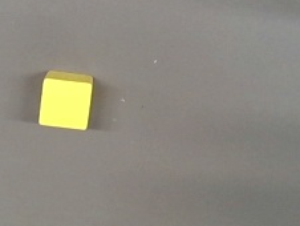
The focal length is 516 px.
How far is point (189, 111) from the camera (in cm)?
57.2
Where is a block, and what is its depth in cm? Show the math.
Pixel: (66, 100)
Endpoints: (41, 97), (92, 103)
Size in pixels = sqrt((92 - 41)^2 + (103 - 97)^2) = 51 px
Real size: about 5.2 cm
Depth = focal length * real size / size in pixels = 516 * 5.2 / 51 = 52.6 cm
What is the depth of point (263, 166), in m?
0.584
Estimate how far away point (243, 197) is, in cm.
59.1
